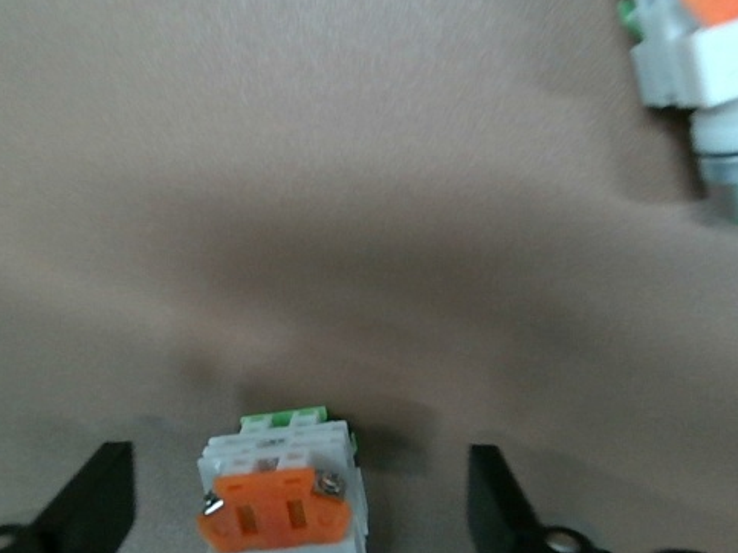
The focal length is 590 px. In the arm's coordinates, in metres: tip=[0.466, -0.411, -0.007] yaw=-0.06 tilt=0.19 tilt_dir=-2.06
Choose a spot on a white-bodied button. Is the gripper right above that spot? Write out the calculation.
White-bodied button: at (281, 527)
Where the gripper would land: (302, 459)
Gap right in the image ≈ -0.001 m
Gap up in the image ≈ 0.001 m
Image right, in the arm's axes = (cos(yaw), sin(yaw)) = (cos(-0.06), sin(-0.06)) = (0.998, -0.060)
Image up, in the arm's axes = (-sin(yaw), cos(yaw)) = (0.060, 0.998)
Move = gap right · image right + gap up · image up = -0.001 · (0.998, -0.060) + 0.001 · (0.060, 0.998) = (-0.001, 0.001) m
Goal = tip + move = (0.466, -0.411) + (-0.001, 0.001) = (0.465, -0.410) m
Distance to move = √((-0.001)² + 0.001²) = 0.001 m
Lined up (within 0.02 m)? 0.001 < 0.02, so yes
